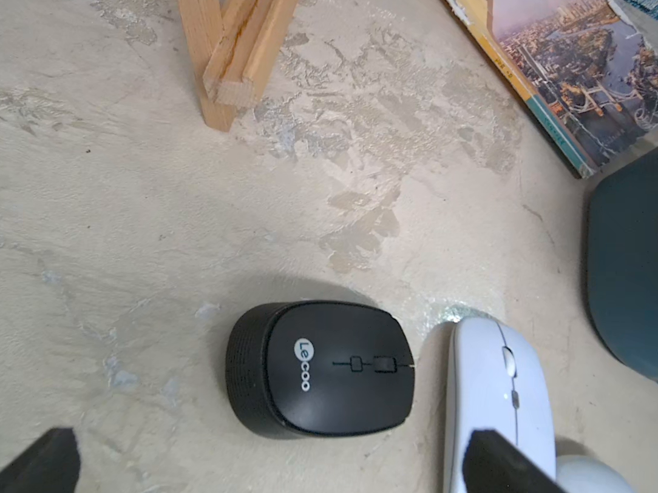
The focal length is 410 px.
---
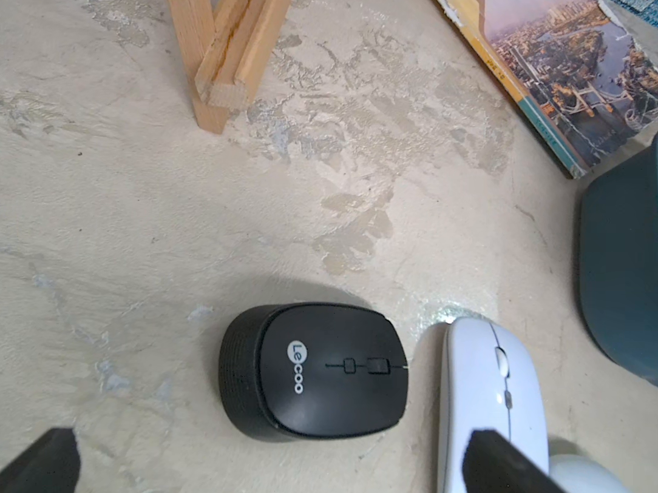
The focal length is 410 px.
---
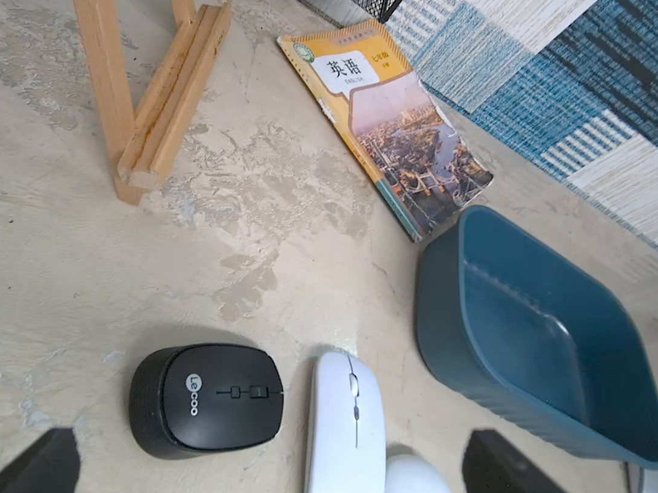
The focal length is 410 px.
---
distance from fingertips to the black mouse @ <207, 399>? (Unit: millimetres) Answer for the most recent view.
147
